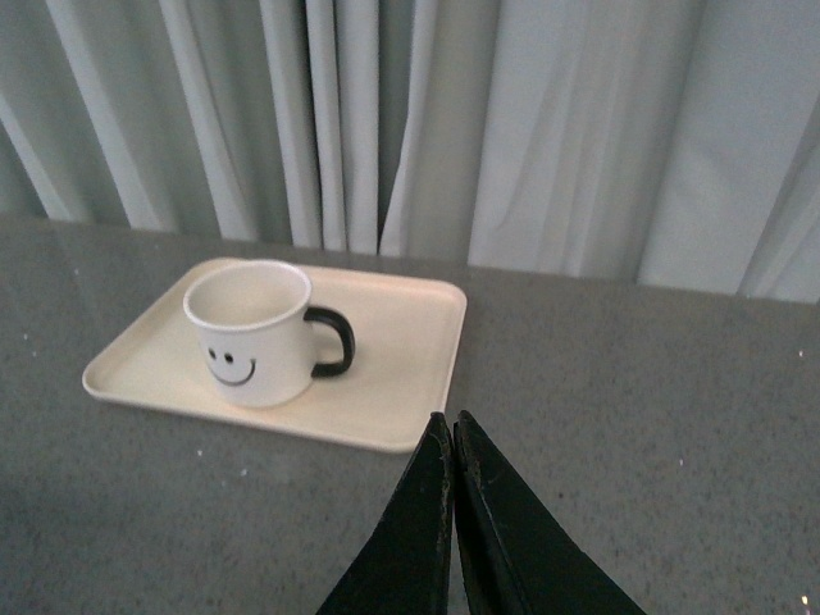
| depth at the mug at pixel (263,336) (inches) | 14.4 |
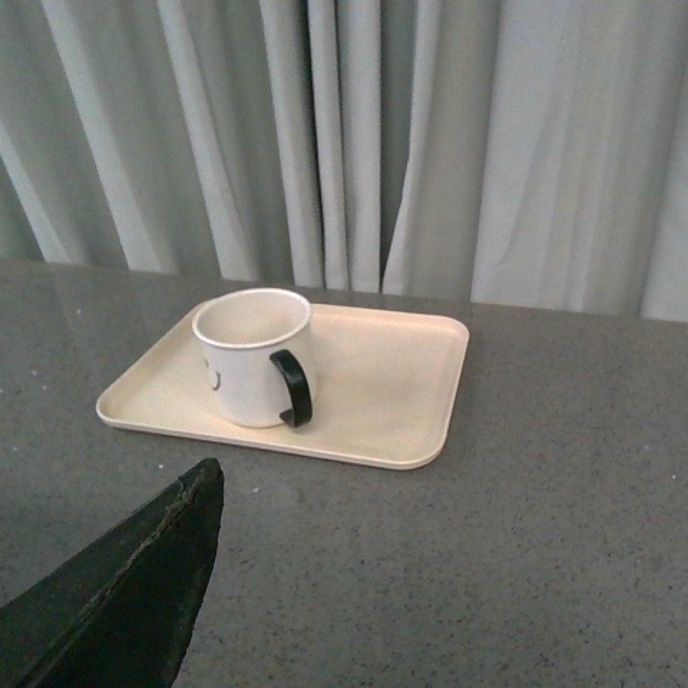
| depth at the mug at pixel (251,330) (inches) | 19.8 |
